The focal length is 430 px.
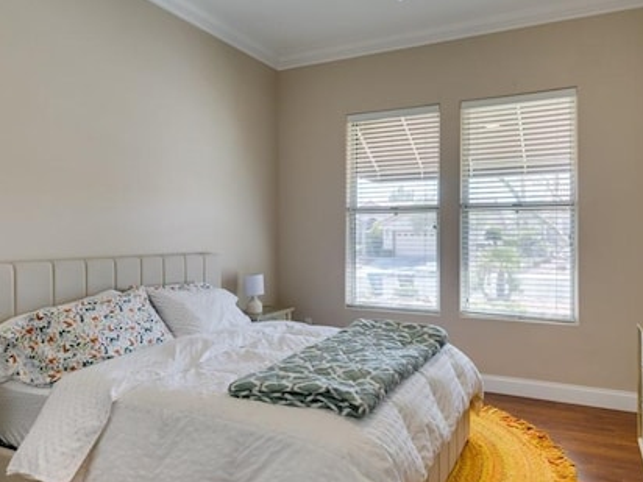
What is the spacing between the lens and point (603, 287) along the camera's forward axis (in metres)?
2.94

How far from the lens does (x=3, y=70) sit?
8.36ft

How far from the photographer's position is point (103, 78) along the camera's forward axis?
2.99 m

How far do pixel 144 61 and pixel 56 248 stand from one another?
4.61ft

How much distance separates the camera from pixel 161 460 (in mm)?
1717

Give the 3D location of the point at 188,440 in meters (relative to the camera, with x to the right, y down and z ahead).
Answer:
(-0.46, 0.71, 1.67)

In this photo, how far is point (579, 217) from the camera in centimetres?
302

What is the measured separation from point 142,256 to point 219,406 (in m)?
1.73

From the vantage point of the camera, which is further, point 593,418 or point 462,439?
point 593,418

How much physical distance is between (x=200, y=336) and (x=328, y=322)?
1.75 meters

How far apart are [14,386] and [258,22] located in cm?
299

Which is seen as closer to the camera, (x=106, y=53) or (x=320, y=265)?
(x=106, y=53)

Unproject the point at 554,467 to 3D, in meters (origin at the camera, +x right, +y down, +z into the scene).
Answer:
(1.28, 1.24, 2.24)

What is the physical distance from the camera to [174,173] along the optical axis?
344 centimetres

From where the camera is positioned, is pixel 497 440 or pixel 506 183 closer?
pixel 497 440

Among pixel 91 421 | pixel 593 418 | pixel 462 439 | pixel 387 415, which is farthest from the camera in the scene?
pixel 593 418

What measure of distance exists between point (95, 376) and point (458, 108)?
10.0 ft

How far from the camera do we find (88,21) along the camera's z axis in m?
2.90

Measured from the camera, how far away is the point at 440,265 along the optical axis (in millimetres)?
3608

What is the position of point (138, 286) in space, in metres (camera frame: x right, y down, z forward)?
(-1.15, 0.29, 3.05)

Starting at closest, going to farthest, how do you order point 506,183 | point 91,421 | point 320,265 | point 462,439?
point 91,421 → point 462,439 → point 506,183 → point 320,265

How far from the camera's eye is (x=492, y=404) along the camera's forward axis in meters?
3.14

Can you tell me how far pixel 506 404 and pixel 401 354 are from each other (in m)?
1.62
